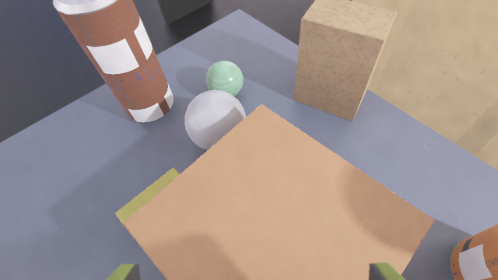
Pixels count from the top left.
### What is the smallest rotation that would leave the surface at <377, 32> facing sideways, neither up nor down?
90 deg

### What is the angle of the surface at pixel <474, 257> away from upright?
0 deg

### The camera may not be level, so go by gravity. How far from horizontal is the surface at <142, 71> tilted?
90 deg

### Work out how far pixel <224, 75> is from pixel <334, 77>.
11 cm

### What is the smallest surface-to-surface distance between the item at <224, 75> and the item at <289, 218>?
6 cm

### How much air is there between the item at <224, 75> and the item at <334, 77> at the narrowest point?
6 cm

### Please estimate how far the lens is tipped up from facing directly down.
34 deg

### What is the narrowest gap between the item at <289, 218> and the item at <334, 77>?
7 cm

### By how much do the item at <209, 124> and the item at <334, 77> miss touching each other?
6 cm

